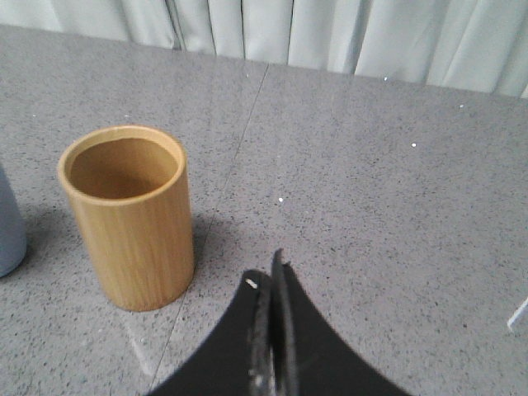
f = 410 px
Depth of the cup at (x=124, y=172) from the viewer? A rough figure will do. 31 cm, roughly.
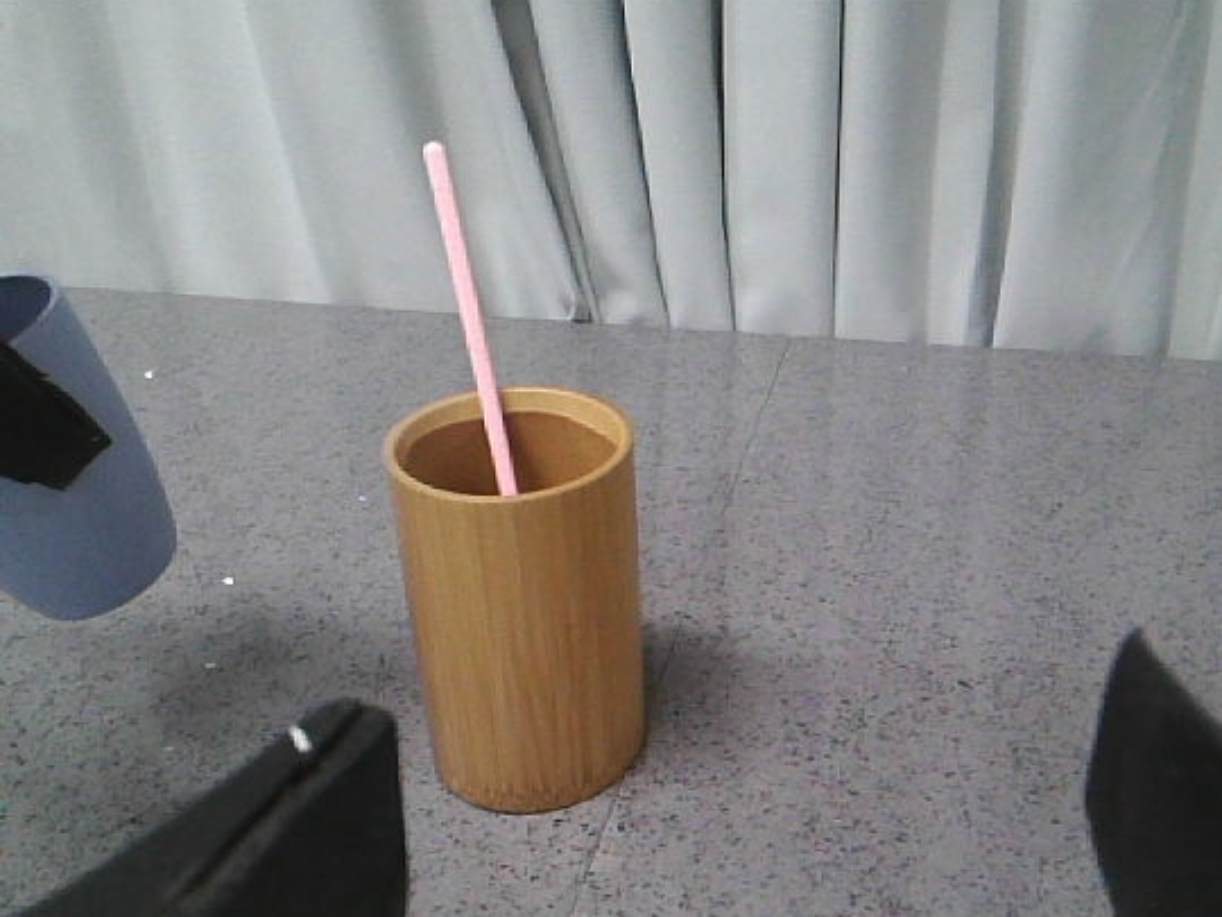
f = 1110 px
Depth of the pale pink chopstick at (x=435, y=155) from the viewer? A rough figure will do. 39 cm, roughly.
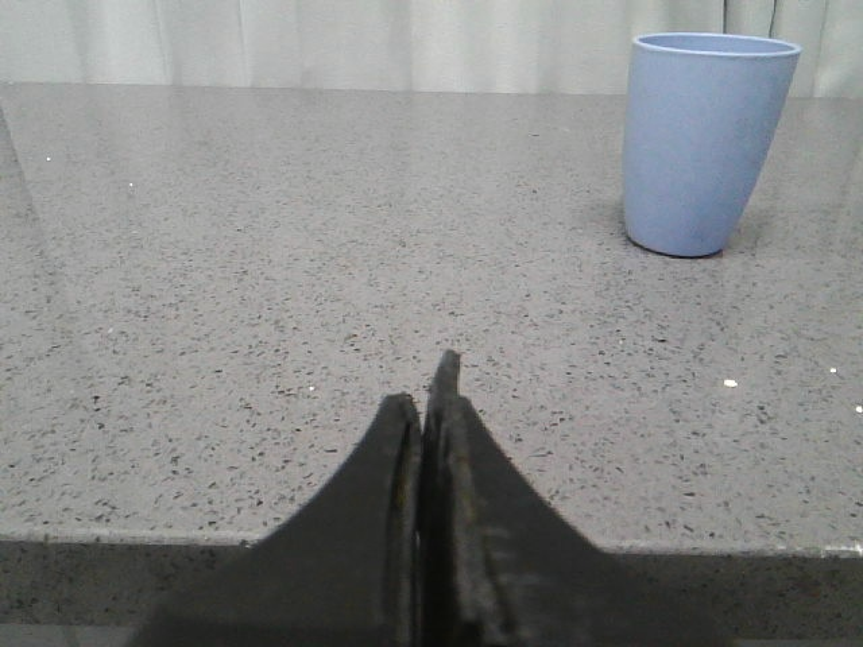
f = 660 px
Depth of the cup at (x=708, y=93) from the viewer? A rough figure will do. 31 cm, roughly.
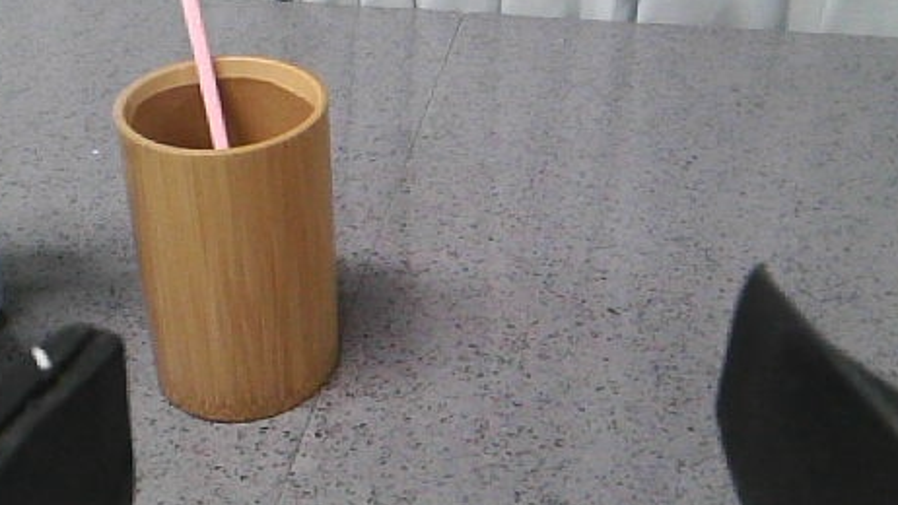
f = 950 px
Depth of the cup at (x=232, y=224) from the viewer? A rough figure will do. 35 cm, roughly.
